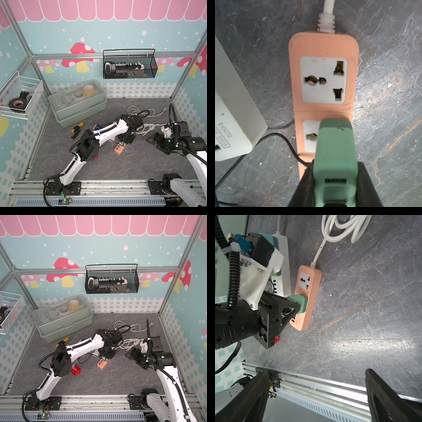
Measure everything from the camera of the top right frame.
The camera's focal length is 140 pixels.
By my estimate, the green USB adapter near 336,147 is 8.9 cm from the camera.
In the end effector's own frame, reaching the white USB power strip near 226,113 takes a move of 8.7 cm to the left, 2.7 cm up and 3.0 cm forward.
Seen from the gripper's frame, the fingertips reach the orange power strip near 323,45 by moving 0.8 cm to the left, 7.5 cm up and 3.5 cm forward.
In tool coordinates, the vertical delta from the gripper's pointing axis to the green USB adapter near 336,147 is 2.0 cm up.
